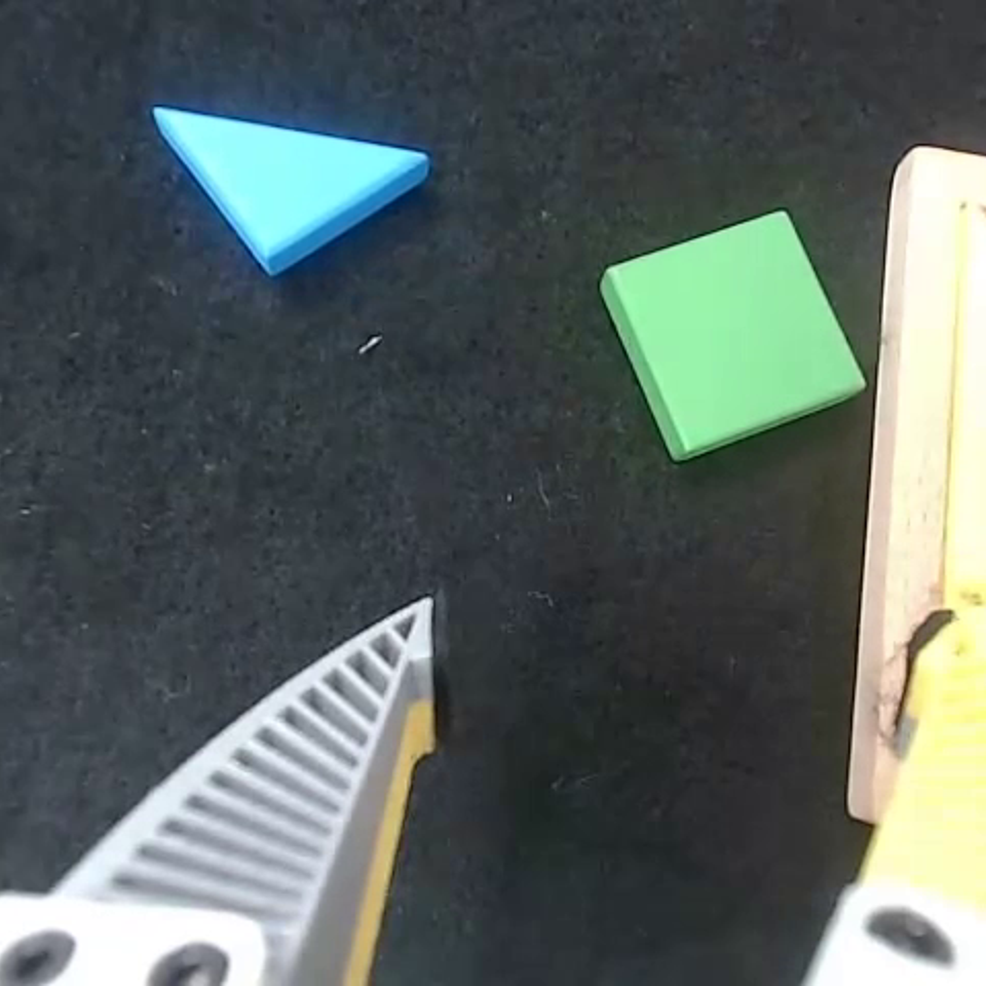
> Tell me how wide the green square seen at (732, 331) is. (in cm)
I'd put it at 3.6 centimeters.
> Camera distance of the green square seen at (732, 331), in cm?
About 16.1 centimeters from the camera.
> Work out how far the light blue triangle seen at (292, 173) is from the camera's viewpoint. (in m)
0.162 meters.
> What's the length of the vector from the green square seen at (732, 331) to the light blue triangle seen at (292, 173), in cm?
I'd say 8.1 centimeters.
